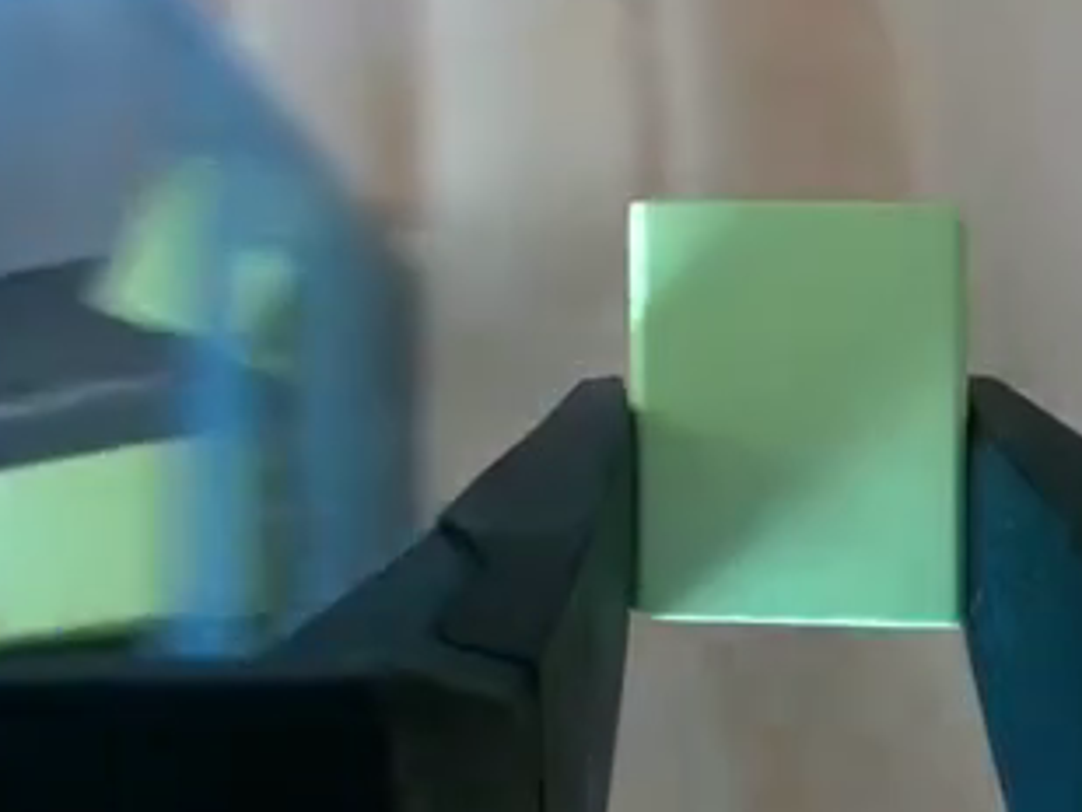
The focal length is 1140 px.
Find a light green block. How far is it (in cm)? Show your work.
Pixel: (800, 299)
Edges: (798, 204), (798, 621)
Apparent span = 621 − 204 = 417 px
Physical span ≈ 3.6 cm
Depth = focal length × physical span ÷ apparent span = 1140 × 3.6 ÷ 417 = 9.8 cm
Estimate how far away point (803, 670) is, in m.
0.180
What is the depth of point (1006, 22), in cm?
20.9
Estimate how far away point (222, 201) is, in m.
0.143
